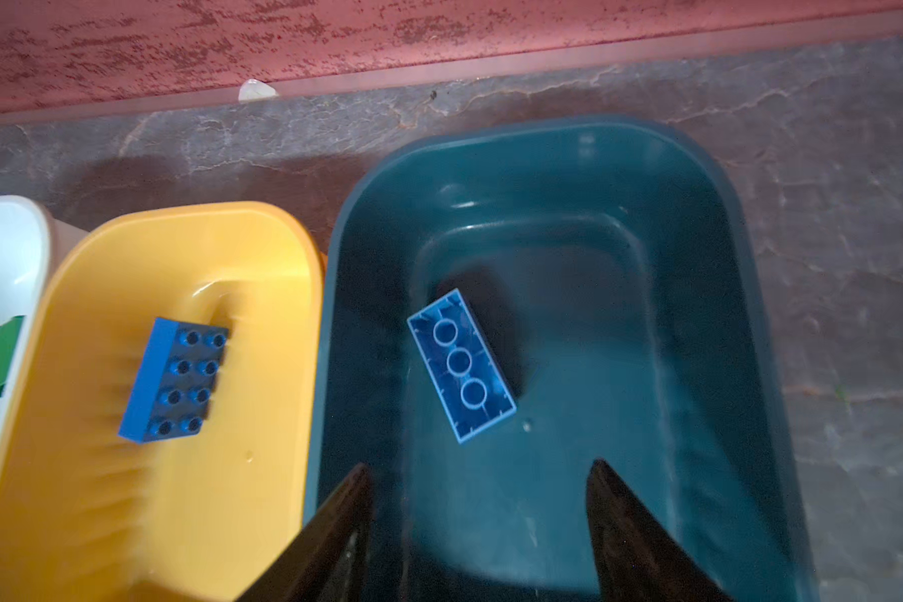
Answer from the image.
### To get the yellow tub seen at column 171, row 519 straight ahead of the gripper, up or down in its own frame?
Move down.

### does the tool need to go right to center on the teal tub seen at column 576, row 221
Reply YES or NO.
YES

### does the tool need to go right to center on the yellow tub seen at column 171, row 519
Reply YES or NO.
NO

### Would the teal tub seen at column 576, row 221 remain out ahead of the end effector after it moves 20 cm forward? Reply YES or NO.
NO

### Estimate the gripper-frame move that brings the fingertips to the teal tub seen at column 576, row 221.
It's 0.059 m right, 0.035 m up and 0.123 m forward.

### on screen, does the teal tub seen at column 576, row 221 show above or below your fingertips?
In the image, the teal tub seen at column 576, row 221 is above the fingertips.

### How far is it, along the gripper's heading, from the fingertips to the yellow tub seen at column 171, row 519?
It's 0.064 m.

